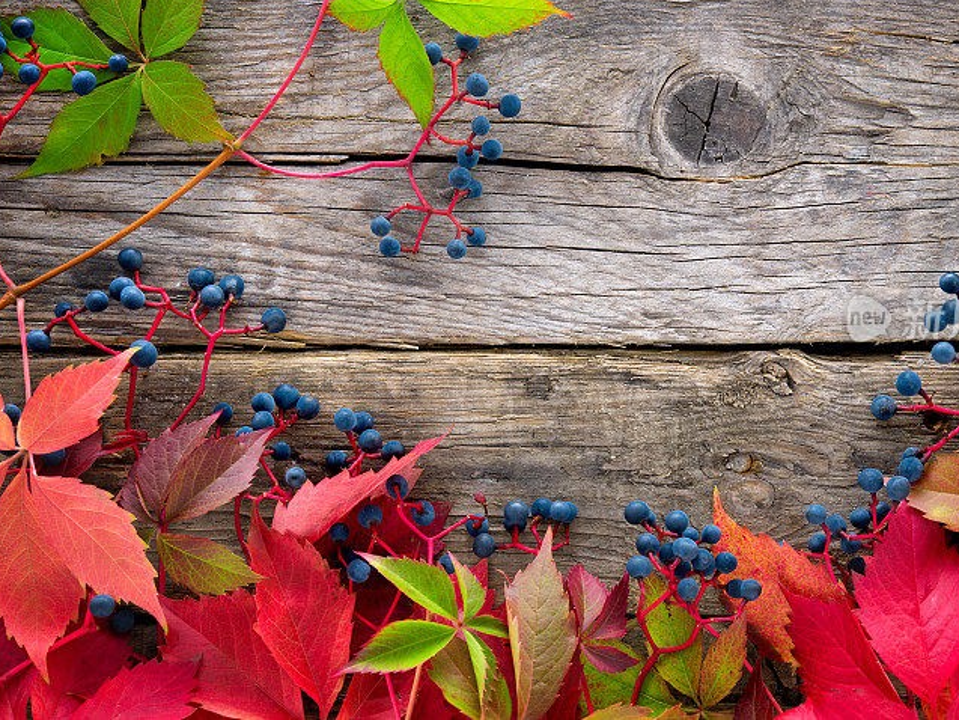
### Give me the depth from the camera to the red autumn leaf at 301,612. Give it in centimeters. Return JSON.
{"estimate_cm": 27.1}

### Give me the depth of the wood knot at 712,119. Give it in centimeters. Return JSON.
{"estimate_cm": 33.5}

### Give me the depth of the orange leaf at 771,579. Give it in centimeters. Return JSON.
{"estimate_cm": 30.3}

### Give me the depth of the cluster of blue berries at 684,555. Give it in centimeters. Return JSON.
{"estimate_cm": 27.8}

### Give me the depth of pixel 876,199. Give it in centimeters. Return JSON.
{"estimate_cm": 33.4}

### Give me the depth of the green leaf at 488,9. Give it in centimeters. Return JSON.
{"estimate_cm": 30.0}

